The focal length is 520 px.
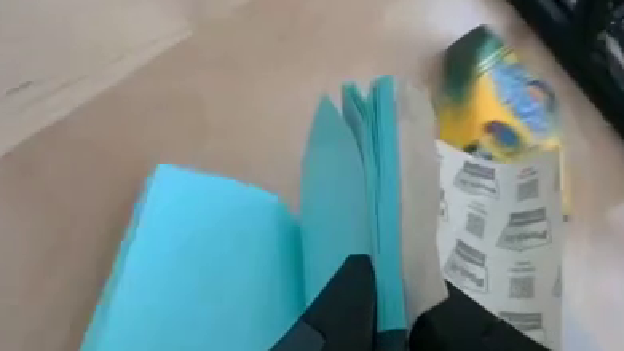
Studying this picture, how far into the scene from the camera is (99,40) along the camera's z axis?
17.2cm

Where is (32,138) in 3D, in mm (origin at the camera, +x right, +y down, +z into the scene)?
(-77, -10, 145)

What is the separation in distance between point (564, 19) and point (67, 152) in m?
0.397

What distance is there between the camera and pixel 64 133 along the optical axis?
151 millimetres

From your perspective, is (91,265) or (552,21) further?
(552,21)

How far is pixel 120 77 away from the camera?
0.561 ft

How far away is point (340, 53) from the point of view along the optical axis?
0.812 feet

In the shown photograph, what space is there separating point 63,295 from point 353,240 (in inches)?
3.05

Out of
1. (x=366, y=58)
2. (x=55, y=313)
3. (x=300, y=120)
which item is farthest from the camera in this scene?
(x=366, y=58)

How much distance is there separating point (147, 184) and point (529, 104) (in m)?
0.217

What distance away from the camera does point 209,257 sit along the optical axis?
14.4 cm

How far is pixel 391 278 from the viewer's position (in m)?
0.090

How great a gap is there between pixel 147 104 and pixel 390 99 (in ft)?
0.309

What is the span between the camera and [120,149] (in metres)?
0.160

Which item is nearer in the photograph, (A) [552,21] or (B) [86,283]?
(B) [86,283]

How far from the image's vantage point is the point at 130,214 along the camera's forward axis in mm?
152

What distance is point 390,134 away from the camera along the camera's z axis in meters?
0.106

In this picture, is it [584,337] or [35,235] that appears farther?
[584,337]

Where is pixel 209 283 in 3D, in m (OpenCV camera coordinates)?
(-0.027, 0.029, 0.140)

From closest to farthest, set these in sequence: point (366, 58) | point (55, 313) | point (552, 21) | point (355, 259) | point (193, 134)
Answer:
point (355, 259), point (55, 313), point (193, 134), point (366, 58), point (552, 21)

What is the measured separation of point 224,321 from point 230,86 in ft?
0.309

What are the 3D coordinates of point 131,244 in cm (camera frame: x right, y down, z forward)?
(-4.7, 1.8, 13.6)
